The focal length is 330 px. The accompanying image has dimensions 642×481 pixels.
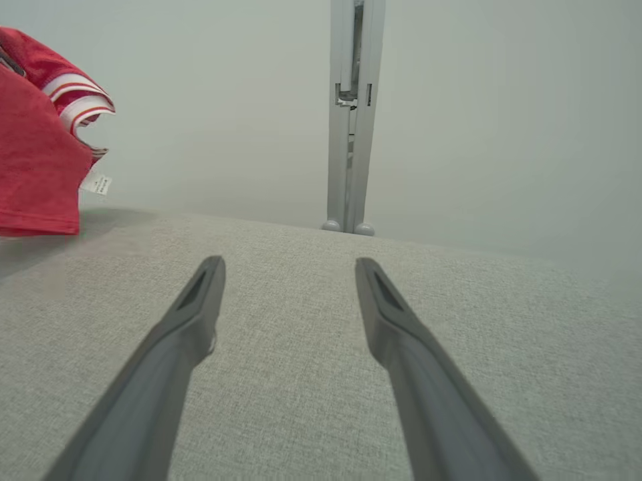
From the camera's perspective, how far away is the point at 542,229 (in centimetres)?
62.1

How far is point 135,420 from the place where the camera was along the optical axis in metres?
0.054

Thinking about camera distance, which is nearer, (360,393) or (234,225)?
(360,393)

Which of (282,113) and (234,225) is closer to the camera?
(234,225)

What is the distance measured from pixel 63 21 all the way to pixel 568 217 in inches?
40.99

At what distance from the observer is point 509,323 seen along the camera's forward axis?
10.29 inches

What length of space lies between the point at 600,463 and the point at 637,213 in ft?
1.866

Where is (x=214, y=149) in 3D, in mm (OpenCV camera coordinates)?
(-226, -194, 678)

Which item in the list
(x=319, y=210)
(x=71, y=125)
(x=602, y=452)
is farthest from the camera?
(x=319, y=210)

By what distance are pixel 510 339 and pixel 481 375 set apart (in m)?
0.047

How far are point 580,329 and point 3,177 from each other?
0.513m

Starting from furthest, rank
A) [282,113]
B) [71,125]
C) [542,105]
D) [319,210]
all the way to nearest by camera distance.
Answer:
[319,210] > [282,113] > [542,105] > [71,125]

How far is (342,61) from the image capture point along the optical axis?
0.556 metres

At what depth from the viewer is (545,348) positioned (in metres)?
0.242

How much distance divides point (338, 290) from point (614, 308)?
0.223 metres

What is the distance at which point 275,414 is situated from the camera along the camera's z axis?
186 millimetres

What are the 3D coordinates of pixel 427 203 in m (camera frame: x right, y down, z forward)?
(0.197, -0.069, 0.643)

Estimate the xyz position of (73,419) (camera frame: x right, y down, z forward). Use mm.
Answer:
(-145, 106, 174)

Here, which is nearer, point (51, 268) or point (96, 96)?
point (51, 268)

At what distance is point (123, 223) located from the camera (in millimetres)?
395

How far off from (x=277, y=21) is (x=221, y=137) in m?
0.238

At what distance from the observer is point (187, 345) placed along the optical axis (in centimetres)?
7.5

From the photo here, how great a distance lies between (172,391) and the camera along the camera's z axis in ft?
0.211
